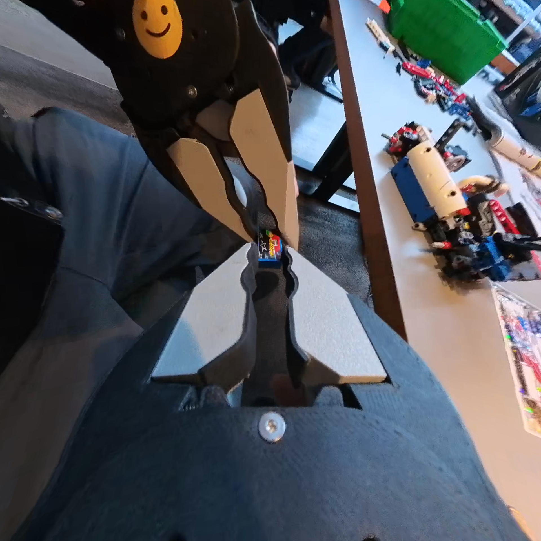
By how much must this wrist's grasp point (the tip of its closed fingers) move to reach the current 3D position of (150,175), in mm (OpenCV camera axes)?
(-148, -104, 129)

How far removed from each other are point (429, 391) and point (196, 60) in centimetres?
17.0

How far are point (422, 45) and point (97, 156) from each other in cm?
84.5

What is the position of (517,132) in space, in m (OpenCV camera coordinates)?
(0.747, -0.417, 0.688)

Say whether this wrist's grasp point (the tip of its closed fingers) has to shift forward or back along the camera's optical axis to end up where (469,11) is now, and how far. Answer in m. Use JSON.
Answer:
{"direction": "forward", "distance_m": 0.512}

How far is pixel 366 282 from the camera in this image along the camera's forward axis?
1.16 metres

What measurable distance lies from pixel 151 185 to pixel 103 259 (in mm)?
110

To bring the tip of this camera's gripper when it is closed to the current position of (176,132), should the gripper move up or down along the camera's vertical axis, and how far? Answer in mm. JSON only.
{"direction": "up", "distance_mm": 69}

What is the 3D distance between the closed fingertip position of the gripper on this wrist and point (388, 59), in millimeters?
640

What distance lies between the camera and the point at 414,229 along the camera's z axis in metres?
0.27

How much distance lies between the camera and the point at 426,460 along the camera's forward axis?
45 mm

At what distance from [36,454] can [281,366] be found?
74.9 cm

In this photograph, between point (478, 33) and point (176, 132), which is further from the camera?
point (478, 33)

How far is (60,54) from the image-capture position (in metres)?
1.04

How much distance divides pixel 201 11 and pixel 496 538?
19.2 centimetres

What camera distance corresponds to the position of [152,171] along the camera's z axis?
0.28 meters

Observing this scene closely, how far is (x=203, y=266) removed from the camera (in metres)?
0.36

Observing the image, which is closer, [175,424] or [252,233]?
[175,424]

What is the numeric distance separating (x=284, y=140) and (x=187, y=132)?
6.1 cm

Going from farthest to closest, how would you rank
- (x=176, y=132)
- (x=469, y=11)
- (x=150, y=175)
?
(x=469, y=11) → (x=150, y=175) → (x=176, y=132)

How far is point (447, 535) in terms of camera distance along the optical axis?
0.121ft

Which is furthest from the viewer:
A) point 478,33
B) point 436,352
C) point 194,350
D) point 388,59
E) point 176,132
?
point 478,33

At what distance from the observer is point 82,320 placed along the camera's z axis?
0.19 meters

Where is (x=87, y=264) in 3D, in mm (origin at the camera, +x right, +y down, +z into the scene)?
(-172, -6, 213)

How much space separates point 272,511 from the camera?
39mm

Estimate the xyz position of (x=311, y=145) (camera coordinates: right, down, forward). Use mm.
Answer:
(268, -818, 1486)

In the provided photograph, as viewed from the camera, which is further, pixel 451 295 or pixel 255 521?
pixel 451 295
